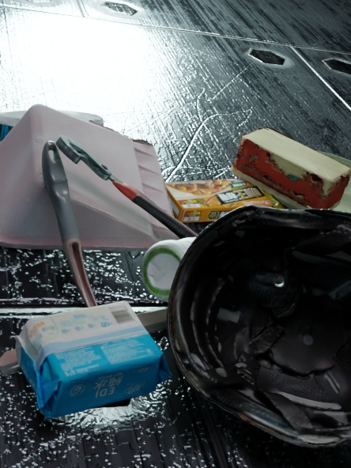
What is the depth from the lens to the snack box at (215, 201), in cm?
107.5
